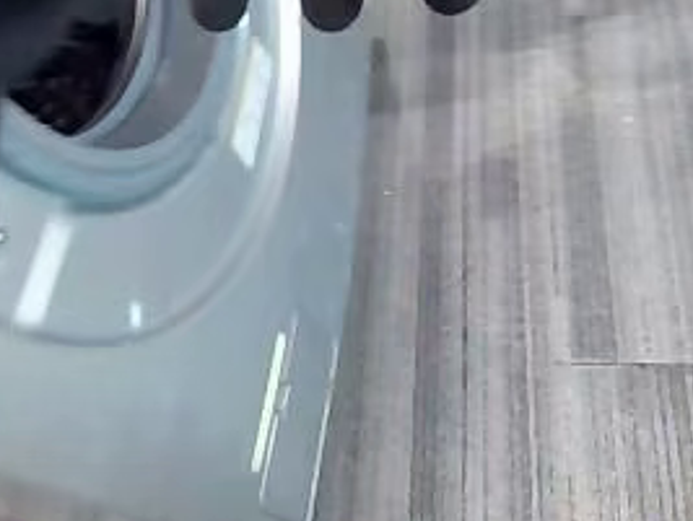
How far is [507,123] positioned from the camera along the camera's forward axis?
684mm

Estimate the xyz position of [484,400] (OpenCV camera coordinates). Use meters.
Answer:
(0.099, 0.100, 0.594)

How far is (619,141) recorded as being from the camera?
2.109 ft

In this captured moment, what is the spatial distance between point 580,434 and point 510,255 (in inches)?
5.63

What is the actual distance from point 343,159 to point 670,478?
341 mm

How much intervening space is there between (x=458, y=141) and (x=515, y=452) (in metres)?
0.266

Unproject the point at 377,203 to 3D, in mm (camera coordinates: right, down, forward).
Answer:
(27, -50, 694)

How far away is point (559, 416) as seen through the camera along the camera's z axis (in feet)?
1.880

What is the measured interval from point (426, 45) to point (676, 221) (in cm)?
28.6

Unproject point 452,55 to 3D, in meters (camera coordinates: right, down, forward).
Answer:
(0.100, -0.193, 0.738)

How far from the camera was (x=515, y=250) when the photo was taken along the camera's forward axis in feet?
2.078

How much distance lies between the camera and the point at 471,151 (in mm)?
686

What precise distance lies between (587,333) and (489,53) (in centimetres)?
28.0

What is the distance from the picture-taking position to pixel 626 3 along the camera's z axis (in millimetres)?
699

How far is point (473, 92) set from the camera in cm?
71.2

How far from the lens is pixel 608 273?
602 mm

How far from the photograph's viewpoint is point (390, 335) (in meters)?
0.637
